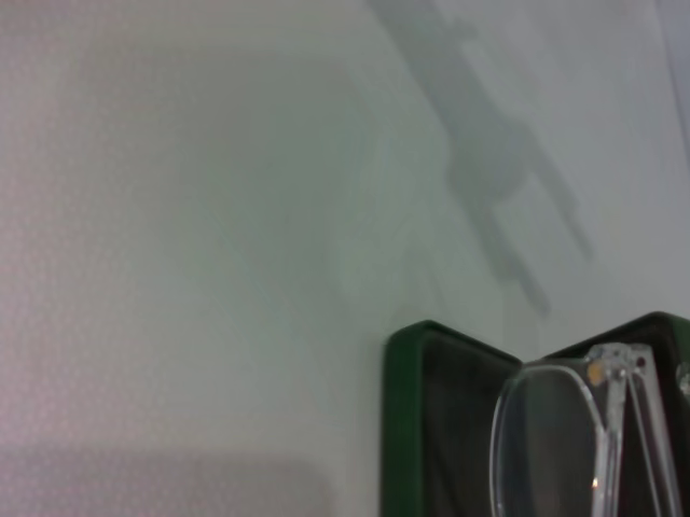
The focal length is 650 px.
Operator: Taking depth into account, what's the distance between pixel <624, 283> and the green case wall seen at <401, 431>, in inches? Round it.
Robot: That's roughly 9 in.
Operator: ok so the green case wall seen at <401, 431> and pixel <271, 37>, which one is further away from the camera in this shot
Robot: Pixel <271, 37> is deeper.
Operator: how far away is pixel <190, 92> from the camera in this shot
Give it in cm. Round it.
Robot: About 21 cm.
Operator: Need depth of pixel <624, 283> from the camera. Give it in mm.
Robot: About 394 mm.
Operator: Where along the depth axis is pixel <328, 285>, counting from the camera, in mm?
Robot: Looks like 222 mm.
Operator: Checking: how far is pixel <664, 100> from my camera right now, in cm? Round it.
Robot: Roughly 58 cm.
